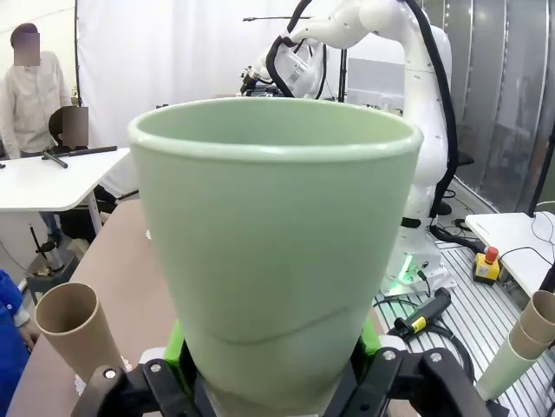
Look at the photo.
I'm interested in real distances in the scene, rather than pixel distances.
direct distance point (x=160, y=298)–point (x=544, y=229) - 127 cm.
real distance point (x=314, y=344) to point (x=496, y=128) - 319 cm.
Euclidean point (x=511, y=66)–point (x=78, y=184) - 327 cm.
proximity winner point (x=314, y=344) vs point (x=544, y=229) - Point (x=314, y=344).
